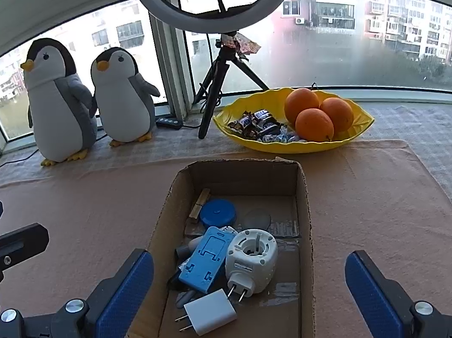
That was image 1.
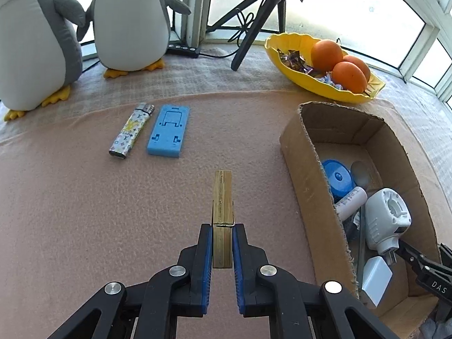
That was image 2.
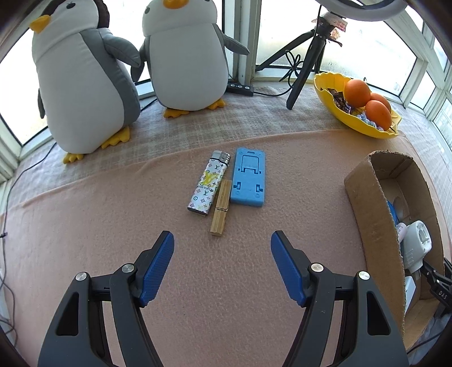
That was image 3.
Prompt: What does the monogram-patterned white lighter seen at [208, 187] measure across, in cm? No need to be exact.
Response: 2 centimeters

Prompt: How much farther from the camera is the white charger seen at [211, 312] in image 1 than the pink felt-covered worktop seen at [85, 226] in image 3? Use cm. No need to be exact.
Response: 7 centimeters

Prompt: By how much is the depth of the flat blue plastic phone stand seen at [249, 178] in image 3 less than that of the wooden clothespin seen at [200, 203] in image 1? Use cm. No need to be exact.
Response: 18 centimeters

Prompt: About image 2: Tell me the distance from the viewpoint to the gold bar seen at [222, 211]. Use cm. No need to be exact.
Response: 12 centimeters

